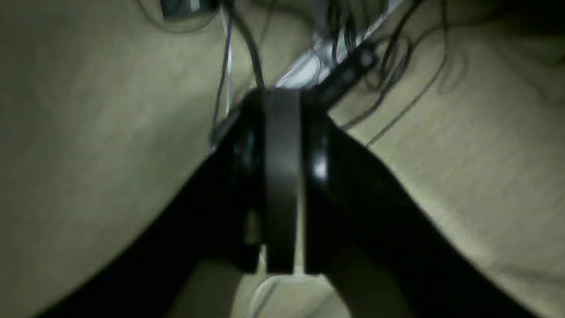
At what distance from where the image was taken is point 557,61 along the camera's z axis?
339 mm

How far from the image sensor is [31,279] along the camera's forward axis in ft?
1.759

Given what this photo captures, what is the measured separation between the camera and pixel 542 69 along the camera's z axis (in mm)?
343

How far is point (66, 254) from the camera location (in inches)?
20.40
